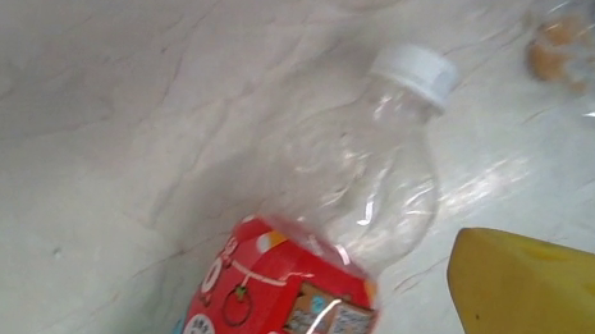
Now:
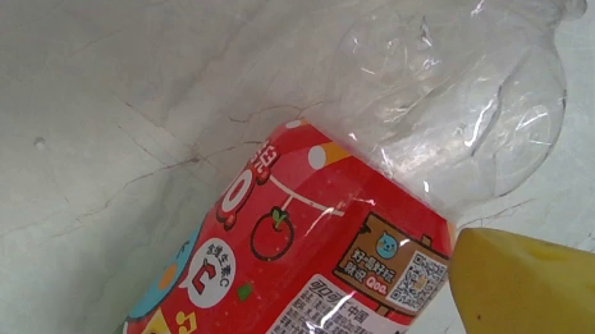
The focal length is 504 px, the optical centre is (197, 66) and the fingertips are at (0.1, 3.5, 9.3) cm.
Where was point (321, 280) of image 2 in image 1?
out of view
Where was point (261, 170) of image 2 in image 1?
[227, 257]
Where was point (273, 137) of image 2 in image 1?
[235, 230]
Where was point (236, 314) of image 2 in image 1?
out of view
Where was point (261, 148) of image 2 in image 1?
[227, 239]
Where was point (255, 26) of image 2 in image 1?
[216, 142]
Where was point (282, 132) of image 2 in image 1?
[240, 225]
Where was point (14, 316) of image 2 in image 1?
out of view
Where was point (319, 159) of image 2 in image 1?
[264, 244]
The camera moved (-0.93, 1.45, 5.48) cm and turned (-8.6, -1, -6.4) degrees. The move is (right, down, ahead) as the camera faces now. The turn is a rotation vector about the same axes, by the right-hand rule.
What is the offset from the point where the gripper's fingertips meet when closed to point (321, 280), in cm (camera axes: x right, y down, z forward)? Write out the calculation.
In image 1: out of view, so can't triangulate
Depth by eye: about 11.4 cm
Right of the camera = (x - centre x) * depth / focal length = (321 - 197) * 11.4 / 504 = 2.8 cm
Down from the camera = (y - centre y) * depth / focal length = (280 - 66) * 11.4 / 504 = 4.8 cm
From the fingertips = (right, down, depth) - fingertips = (2.8, 4.8, 11.4) - (0.1, 3.5, 9.3) = (2.7, 1.3, 2.1) cm
Between the fingers? no
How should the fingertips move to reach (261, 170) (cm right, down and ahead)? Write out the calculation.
In image 1: (227, 257)
Lens distortion: small
Without the rotation = (227, 257) rotated by (8.6, 1, 6.4) degrees = (218, 177)
Shift in x = 218 - 261 = -43 px
Pixels from centre = 218 - 197 = 21 px
Depth = (focal length * move right - pixels from centre * move ahead) / shift = (504 * (-0.93) - 21 * 5.48) / (-43) = (-468.72 - 115.08) / (-43) = -583.8 / (-43) = 13.6 cm
Right of the camera = (x - centre x) * depth / focal length = (261 - 197) * 13.6 / 504 = 1.7 cm
Down from the camera = (y - centre y) * depth / focal length = (170 - 66) * 13.6 / 504 = 2.8 cm
From the fingertips = (right, down, depth) - fingertips = (1.7, 2.8, 13.6) - (0.1, 3.5, 9.3) = (1.6, -0.7, 4.3) cm
Between the fingers? no
